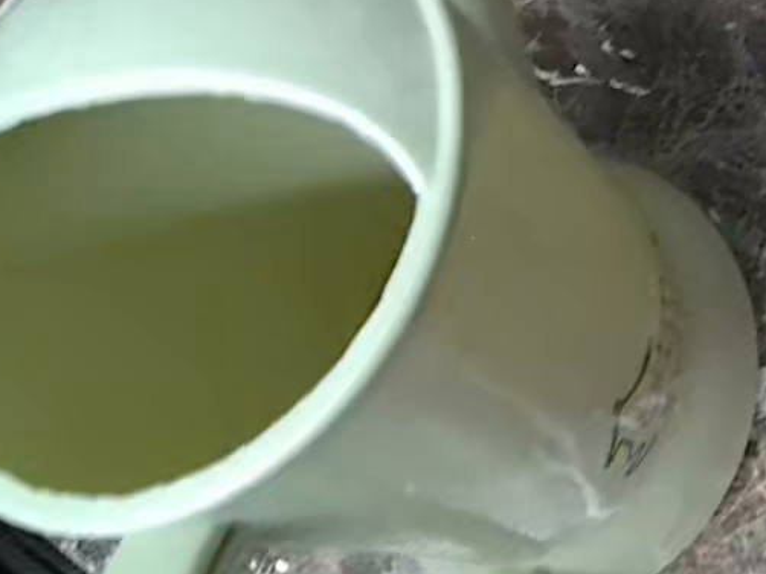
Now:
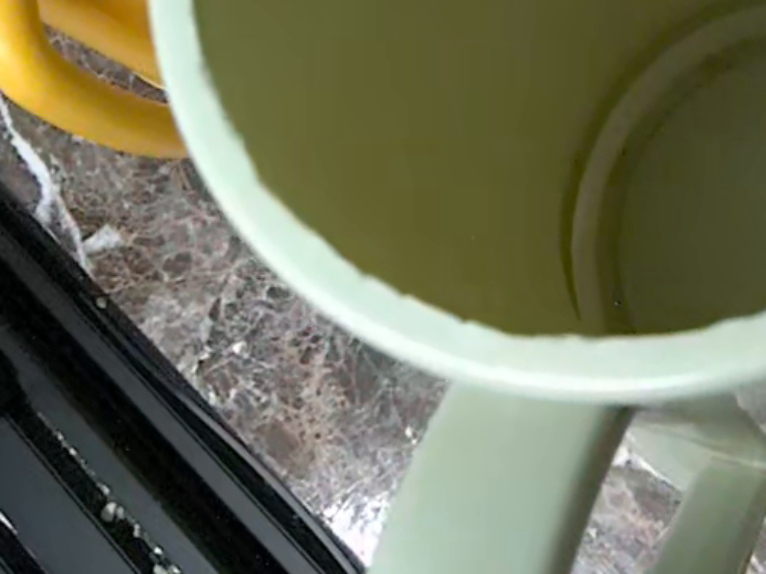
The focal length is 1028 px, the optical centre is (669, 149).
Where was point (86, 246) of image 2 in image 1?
out of view
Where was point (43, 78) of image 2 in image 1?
out of view
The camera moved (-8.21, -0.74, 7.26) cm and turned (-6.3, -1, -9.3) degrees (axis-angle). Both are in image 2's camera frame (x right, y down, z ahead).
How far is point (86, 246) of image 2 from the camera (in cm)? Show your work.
Same point in image 1: out of view, so can't triangulate
Depth by eye ≈ 35.7 cm
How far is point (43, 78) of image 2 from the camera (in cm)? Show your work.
Same point in image 1: out of view, so can't triangulate
Depth by eye ≈ 26.4 cm
